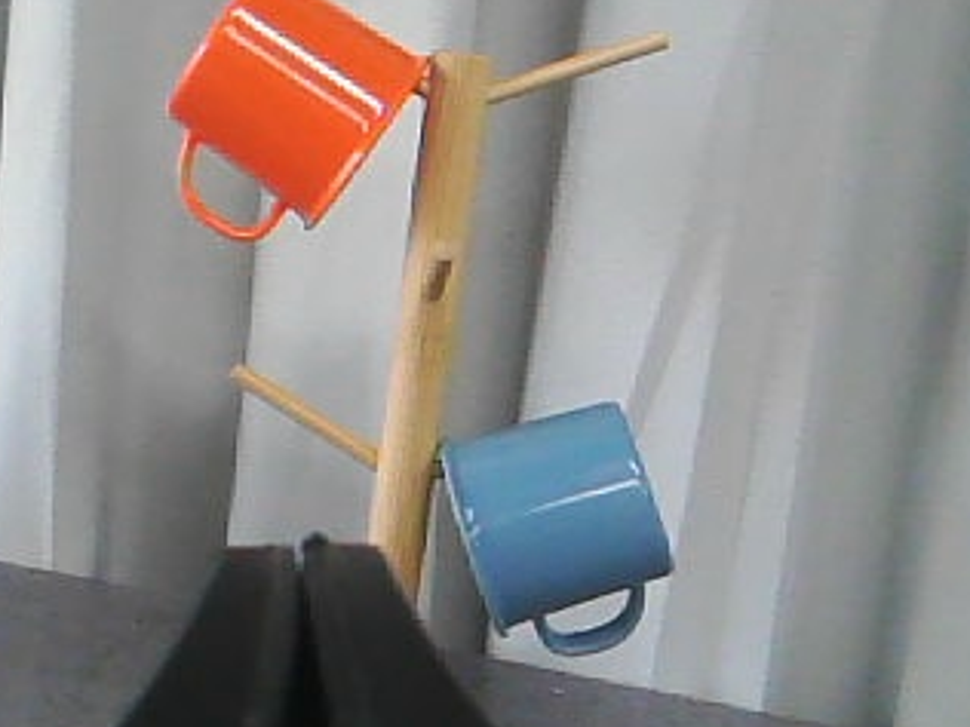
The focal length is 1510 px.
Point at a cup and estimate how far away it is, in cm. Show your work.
Pixel: (554, 492)
Endpoints: (469, 563), (654, 507)
Size in pixels = sqrt((654 - 469)^2 + (563 - 507)^2) = 193 px
Real size ≈ 6.8 cm
Depth = focal length * real size / size in pixels = 1510 * 6.8 / 193 = 53.2 cm
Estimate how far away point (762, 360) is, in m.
0.664
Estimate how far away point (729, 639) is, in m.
0.696
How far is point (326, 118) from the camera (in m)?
0.508
